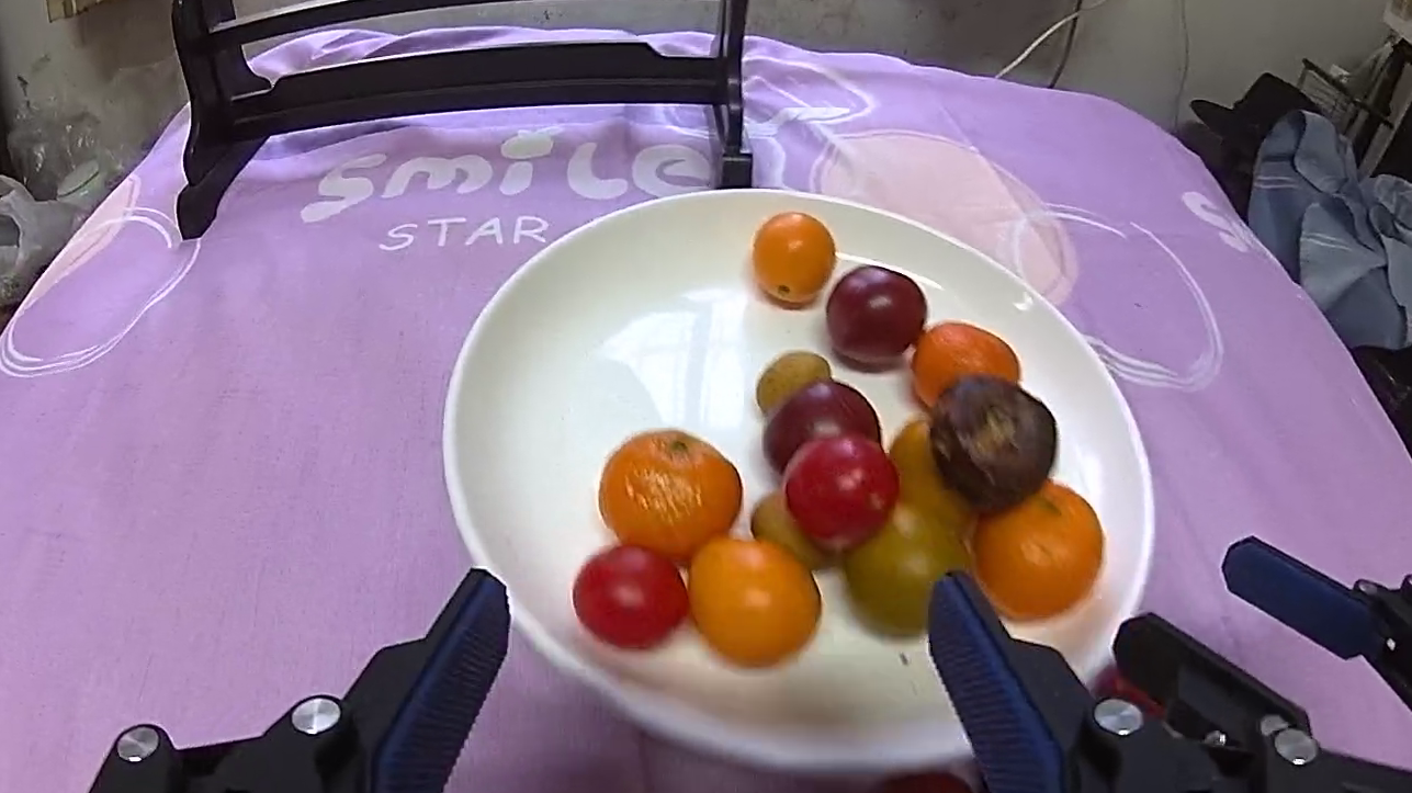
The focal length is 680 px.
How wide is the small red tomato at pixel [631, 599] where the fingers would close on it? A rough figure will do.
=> Approx. 0.03 m
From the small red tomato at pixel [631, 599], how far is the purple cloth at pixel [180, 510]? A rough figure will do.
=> Approx. 0.19 m
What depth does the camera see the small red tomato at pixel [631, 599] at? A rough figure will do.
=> Approx. 0.17 m
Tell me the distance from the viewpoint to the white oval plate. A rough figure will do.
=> Approx. 0.28 m
